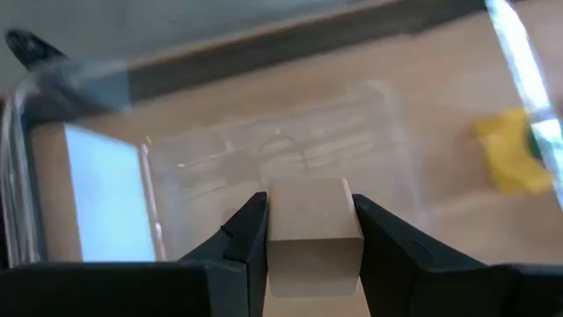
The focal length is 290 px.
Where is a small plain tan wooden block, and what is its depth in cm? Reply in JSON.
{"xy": [315, 237], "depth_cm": 8.3}
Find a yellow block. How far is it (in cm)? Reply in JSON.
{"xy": [519, 173], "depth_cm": 22.2}
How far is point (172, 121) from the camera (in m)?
0.215
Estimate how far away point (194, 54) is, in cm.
21.0
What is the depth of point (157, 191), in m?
0.205
